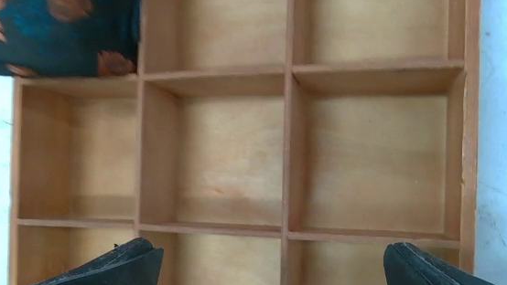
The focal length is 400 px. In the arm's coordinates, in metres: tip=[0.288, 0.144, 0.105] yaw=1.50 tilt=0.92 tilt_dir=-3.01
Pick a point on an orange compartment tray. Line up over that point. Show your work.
Orange compartment tray: at (218, 226)
Spot straight below the gripper: (297, 237)
Error right in the image ≈ -0.052 m
Error up in the image ≈ 0.003 m
Image right, in the arm's axes = (cos(yaw), sin(yaw)) = (cos(1.50), sin(1.50)) = (0.071, 0.997)
Image up, in the arm's axes = (-sin(yaw), cos(yaw)) = (-0.997, 0.071)
Move = error right · image right + error up · image up = -0.052 · (0.071, 0.997) + 0.003 · (-0.997, 0.071) = (-0.007, -0.052) m
New position = tip + move = (0.288, 0.144) + (-0.007, -0.052) = (0.281, 0.092) m
Distance to move = √((-0.007)² + (-0.052)²) = 0.052 m
Lined up already (within 0.02 m)? 0.052 ≥ 0.02, so no
